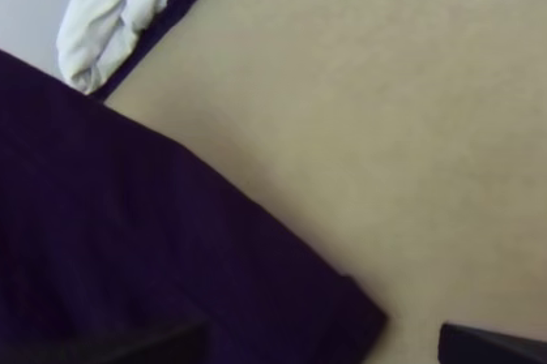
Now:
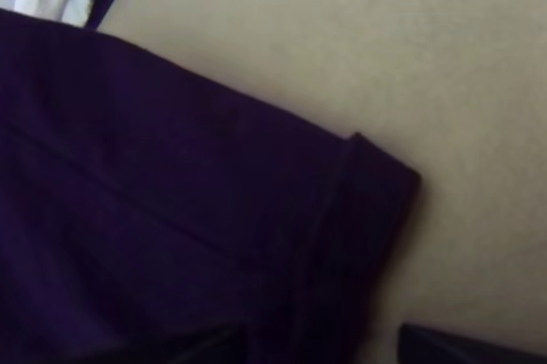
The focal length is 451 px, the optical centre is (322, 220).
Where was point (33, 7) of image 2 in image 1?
[81, 30]
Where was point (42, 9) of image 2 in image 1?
[90, 34]
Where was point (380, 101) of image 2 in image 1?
[372, 243]
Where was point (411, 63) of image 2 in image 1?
[401, 219]
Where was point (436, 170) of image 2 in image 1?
[400, 308]
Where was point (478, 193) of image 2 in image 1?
[425, 333]
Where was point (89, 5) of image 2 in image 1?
[134, 40]
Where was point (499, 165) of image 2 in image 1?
[443, 316]
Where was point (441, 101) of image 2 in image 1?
[415, 257]
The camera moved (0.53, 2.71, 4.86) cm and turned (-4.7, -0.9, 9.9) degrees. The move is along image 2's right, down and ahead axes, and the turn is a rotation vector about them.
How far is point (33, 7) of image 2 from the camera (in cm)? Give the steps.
Match in image 1: (81, 30)
Lens distortion: too large to triangulate
Depth ≈ 39.0 cm
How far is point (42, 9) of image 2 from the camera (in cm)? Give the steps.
Match in image 1: (90, 34)
Lens distortion: too large to triangulate
Depth ≈ 39.8 cm
